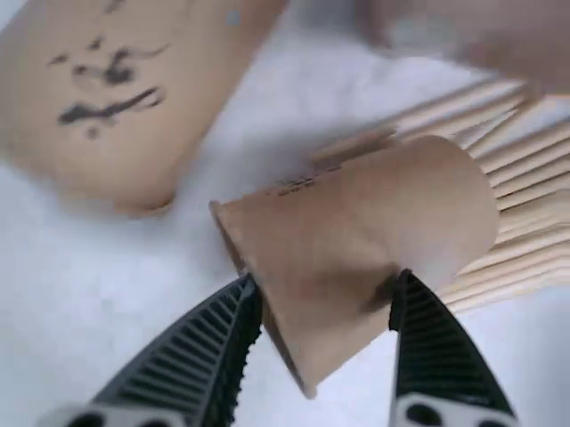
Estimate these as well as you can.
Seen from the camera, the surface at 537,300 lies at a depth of 21.3 cm.
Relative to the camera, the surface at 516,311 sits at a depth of 21.5 cm.
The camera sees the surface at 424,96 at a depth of 17.3 cm.
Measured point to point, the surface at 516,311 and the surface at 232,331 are 17.9 cm apart.
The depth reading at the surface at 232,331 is 10.2 cm.
